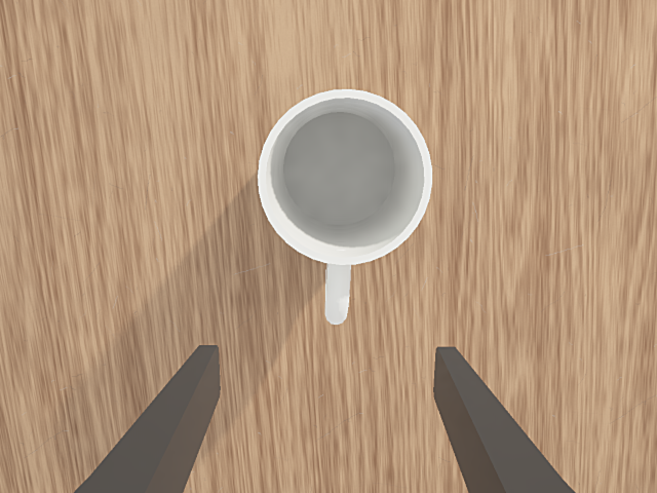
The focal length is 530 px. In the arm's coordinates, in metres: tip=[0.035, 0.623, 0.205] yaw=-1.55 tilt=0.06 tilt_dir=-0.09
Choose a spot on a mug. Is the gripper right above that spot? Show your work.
Mug: at (344, 183)
Where the gripper would land: (326, 257)
Gap right in the picture ≈ 0.010 m
Gap up in the picture ≈ 0.042 m
Picture right, in the arm's axes = (cos(yaw), sin(yaw)) = (cos(-1.55), sin(-1.55)) = (0.021, -1.000)
Picture up, in the arm's axes = (-sin(yaw), cos(yaw)) = (1.000, 0.021)
Move = gap right · picture right + gap up · picture up = 0.010 · (0.021, -1.000) + 0.042 · (1.000, 0.021) = (0.042, -0.009) m
New position = tip + move = (0.035, 0.623) + (0.042, -0.009) = (0.077, 0.614) m
Distance to move = √(0.042² + (-0.009)²) = 0.043 m
Lined up (within 0.02 m)? 0.043 ≥ 0.02, so no
